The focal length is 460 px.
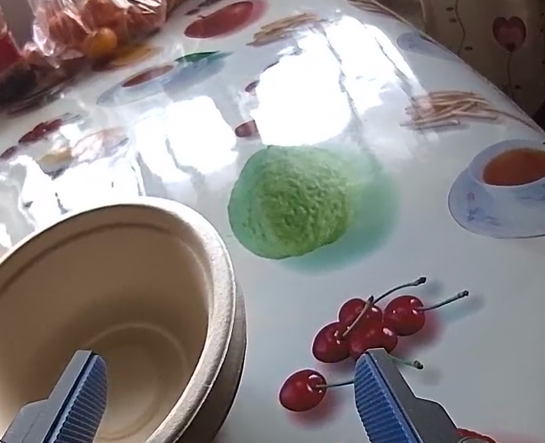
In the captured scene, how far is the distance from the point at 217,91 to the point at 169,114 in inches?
1.65

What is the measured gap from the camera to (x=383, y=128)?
0.879 ft

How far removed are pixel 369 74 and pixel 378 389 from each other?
10.15 inches

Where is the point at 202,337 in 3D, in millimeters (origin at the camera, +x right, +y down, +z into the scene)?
(-25, 43, 165)

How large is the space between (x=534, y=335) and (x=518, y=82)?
423 mm

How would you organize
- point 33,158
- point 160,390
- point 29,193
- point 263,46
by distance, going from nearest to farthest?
point 160,390
point 29,193
point 33,158
point 263,46

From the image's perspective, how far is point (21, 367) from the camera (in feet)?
0.586

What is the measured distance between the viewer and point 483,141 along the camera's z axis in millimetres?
237

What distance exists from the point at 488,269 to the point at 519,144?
0.294 feet

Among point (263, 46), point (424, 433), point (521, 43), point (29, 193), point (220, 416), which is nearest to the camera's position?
point (424, 433)

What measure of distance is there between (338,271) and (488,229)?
0.243 ft

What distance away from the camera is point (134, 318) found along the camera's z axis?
0.642 feet

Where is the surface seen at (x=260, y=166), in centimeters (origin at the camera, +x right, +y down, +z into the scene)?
(-0.7, -3.3, 27.5)

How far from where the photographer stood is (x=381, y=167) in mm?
246

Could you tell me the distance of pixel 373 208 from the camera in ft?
0.749

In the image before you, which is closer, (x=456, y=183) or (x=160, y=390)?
(x=160, y=390)

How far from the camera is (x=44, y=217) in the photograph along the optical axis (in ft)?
0.969

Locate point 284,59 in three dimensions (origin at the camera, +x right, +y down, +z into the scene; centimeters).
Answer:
(1.1, -13.3, 36.3)

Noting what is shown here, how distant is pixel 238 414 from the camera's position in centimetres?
17.2

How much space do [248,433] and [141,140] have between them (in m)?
0.236

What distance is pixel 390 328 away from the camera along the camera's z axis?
0.181m

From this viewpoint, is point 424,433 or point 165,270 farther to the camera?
point 165,270

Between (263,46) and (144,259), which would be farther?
(263,46)
